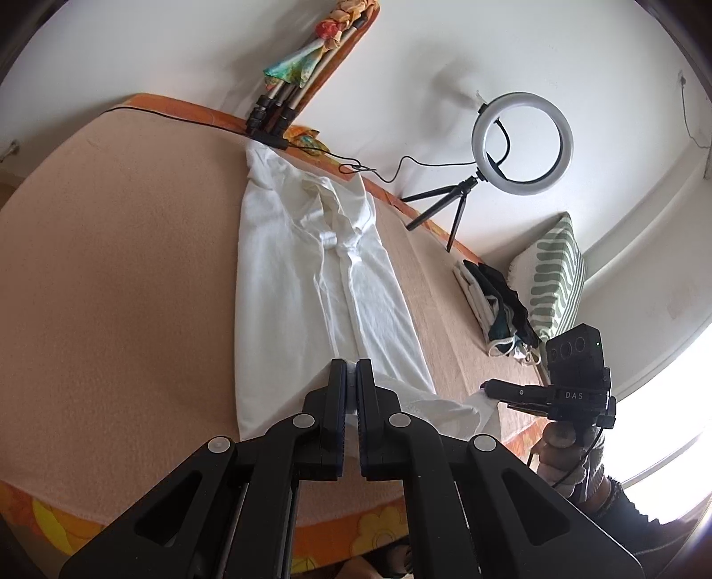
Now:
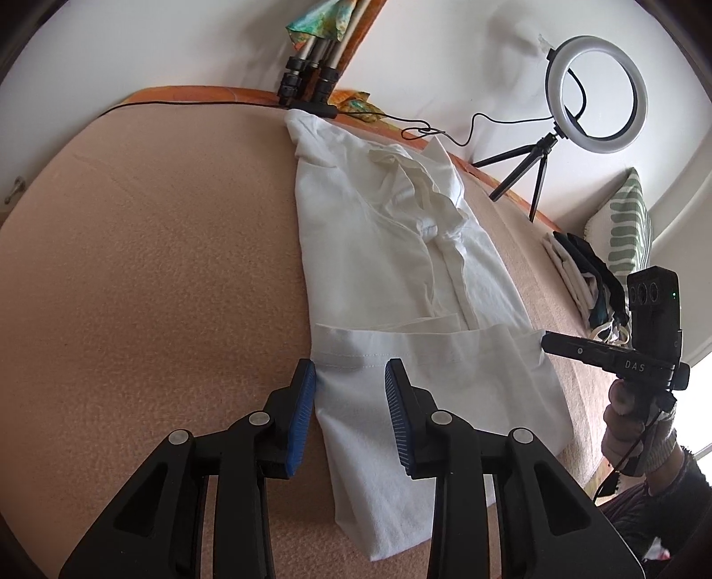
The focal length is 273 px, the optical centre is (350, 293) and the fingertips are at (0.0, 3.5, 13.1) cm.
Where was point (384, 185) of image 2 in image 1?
[305, 205]
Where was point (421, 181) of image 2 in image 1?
[332, 205]
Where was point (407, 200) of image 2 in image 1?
[318, 218]
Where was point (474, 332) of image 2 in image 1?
[351, 315]
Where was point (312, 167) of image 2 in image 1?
[256, 188]
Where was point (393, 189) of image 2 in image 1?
[309, 209]
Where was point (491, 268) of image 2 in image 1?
[381, 274]
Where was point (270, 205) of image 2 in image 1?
[222, 209]
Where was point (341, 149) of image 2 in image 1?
[280, 177]
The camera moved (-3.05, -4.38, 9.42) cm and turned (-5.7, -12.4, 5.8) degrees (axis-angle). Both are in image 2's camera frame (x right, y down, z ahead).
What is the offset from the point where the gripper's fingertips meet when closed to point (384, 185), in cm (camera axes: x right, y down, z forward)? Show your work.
Same point in image 1: (305, 205)
Lens distortion: too large to triangulate
Estimated depth ≈ 23.6 cm
Right of the camera ≈ 3.1 cm
Down from the camera ≈ -10.0 cm
From the fingertips = (right, down, depth) − fingertips = (3.1, -10.0, 23.6) − (0.0, 3.5, 13.1) = (3.1, -13.5, 10.5) cm
If I closed now, would that point be between the fingertips? no
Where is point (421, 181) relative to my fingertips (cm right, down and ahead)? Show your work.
Same point in image 1: (332, 205)
Lens distortion: too large to triangulate
Estimated depth ≈ 23.0 cm
Right of the camera ≈ 6.5 cm
Down from the camera ≈ -10.4 cm
From the fingertips = (right, down, depth) − fingertips = (6.5, -10.4, 23.0) − (0.0, 3.5, 13.1) = (6.5, -13.9, 9.9) cm
If I closed now, would that point be between the fingertips? no
